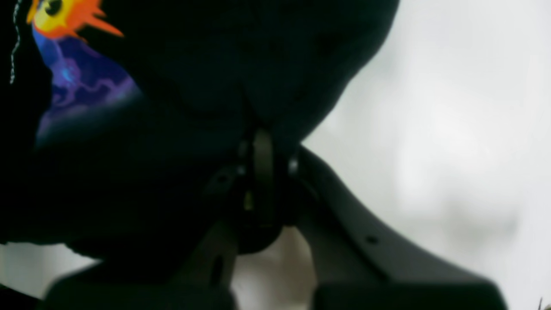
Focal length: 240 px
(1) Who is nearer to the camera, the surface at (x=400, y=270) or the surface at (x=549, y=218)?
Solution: surface at (x=400, y=270)
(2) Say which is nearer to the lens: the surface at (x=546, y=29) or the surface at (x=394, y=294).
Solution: surface at (x=394, y=294)
